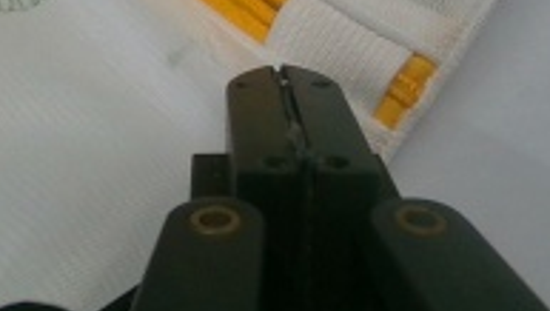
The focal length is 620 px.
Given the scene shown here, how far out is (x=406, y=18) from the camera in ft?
0.34

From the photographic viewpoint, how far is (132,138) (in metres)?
0.10

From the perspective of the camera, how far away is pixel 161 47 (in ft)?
0.37

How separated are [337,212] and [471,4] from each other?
56mm

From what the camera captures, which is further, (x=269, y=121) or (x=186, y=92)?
(x=186, y=92)

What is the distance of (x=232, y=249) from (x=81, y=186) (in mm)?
51

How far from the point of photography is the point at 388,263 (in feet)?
0.21

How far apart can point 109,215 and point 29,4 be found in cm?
5.7

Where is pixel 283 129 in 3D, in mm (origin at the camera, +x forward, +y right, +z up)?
(80, 1, 3)

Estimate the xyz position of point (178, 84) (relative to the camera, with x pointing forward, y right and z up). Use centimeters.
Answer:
(10.7, -1.7, 1.3)

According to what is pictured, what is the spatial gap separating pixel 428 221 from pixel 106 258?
56 millimetres

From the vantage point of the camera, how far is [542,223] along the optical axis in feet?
0.34

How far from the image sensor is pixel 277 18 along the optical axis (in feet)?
0.34

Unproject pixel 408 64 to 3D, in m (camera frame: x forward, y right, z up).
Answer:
(0.102, 0.022, 0.015)

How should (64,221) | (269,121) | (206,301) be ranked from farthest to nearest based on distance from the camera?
(64,221)
(269,121)
(206,301)

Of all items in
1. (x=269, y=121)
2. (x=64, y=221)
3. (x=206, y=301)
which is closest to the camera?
(x=206, y=301)

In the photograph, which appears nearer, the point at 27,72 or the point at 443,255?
the point at 443,255

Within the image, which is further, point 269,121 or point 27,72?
point 27,72

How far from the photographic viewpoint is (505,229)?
10.4cm

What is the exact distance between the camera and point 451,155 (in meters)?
0.11

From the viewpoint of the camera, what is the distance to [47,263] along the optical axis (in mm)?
104
